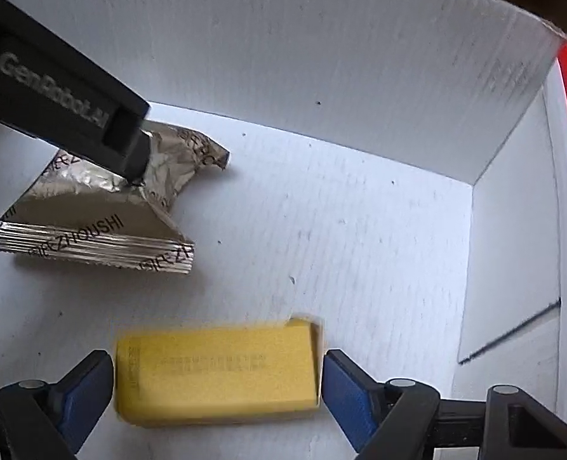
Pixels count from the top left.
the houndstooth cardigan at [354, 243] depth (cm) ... Not in frame
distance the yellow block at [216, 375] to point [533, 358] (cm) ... 10.5
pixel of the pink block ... Not in frame
